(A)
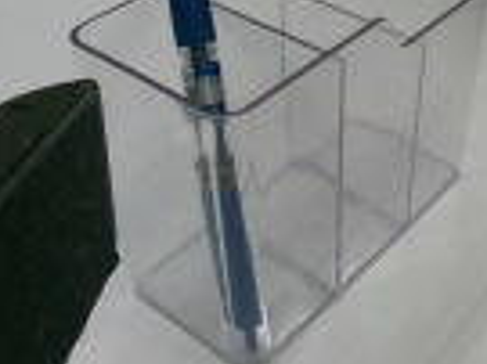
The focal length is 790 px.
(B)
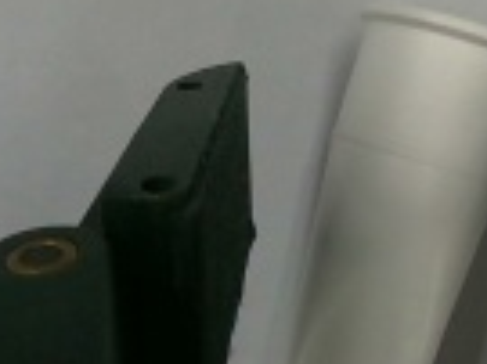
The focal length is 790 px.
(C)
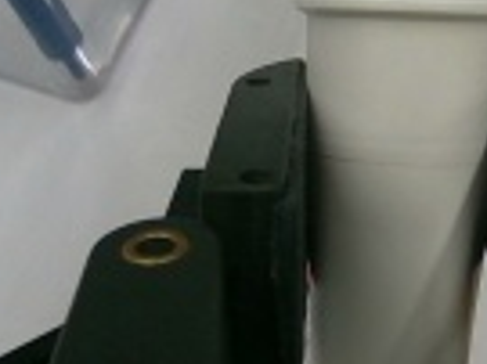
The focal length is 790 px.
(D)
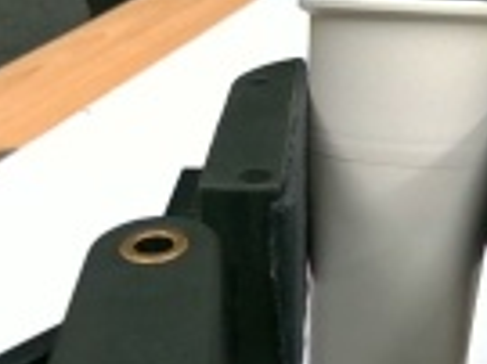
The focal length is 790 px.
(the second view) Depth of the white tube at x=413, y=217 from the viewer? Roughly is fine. About 99 mm.
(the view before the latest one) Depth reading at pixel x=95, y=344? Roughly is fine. Close to 63 mm.
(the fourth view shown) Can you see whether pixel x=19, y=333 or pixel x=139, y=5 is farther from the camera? That would be pixel x=139, y=5.
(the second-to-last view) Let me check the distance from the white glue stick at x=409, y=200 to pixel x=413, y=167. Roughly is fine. Looks like 4 mm.
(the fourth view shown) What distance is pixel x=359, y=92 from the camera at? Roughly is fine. The depth is 90 mm.
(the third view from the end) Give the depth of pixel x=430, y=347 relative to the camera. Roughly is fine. 105 mm or so.
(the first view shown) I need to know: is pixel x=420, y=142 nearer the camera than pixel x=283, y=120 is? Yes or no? No
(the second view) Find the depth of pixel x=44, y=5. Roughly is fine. Close to 134 mm.
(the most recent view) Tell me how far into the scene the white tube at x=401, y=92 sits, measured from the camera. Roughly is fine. That's 87 mm.
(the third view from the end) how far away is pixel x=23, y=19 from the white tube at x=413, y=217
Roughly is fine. Looks like 75 mm.
